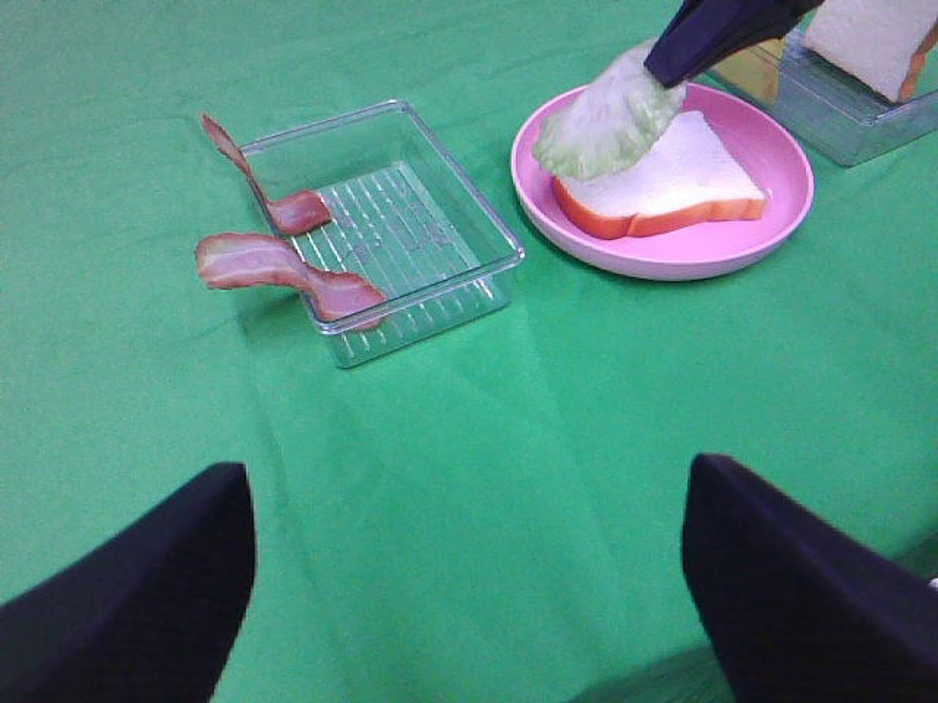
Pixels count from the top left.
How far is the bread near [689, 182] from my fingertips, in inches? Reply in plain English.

17.2 in, roughly.

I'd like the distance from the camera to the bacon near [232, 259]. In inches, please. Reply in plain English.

About 16.0 in.

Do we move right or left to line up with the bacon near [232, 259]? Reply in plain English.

My answer: left.

